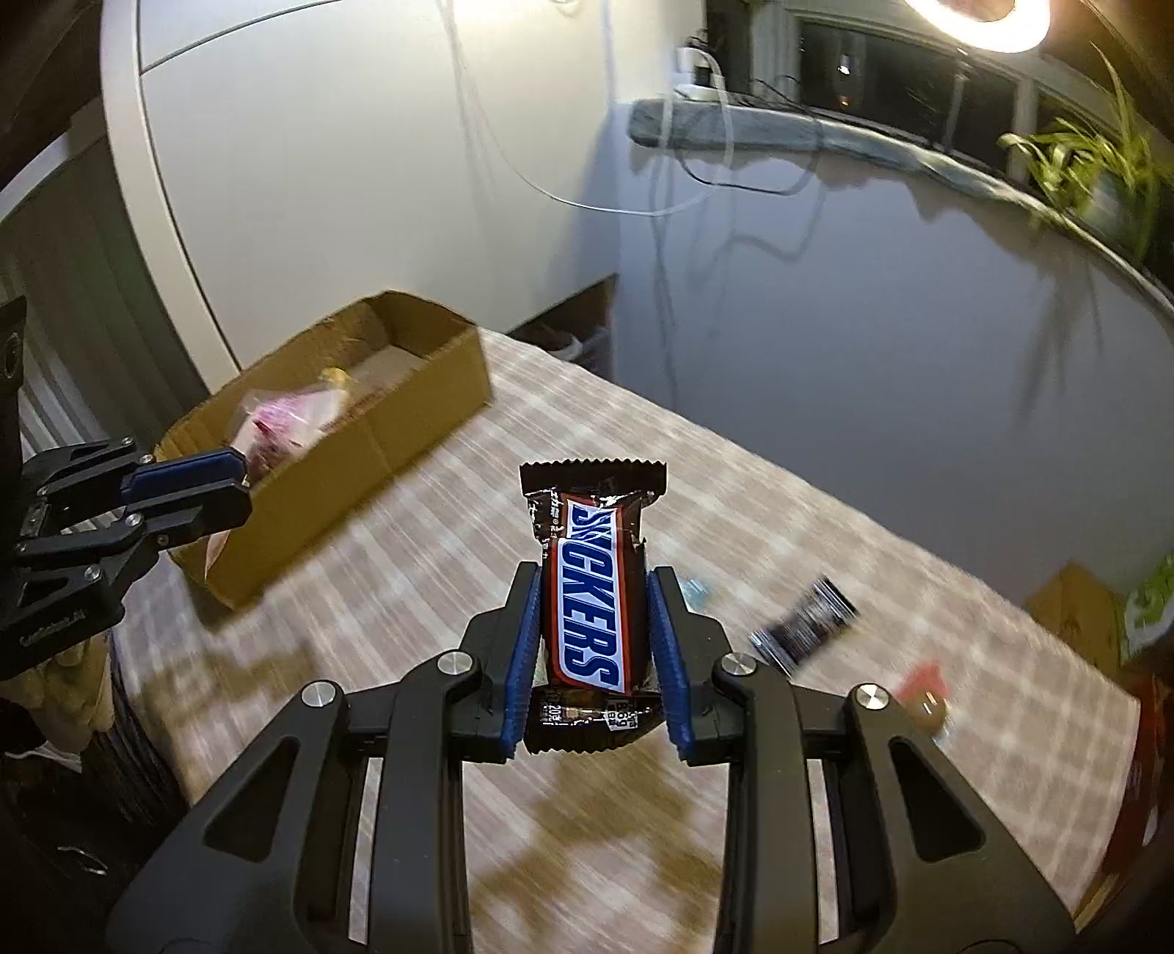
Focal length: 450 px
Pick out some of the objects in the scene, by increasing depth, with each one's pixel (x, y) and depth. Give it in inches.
black candy wrapper: [599, 693]; 4.1 in
light blue wrapped candy: [696, 594]; 8.5 in
cardboard box: [294, 505]; 8.9 in

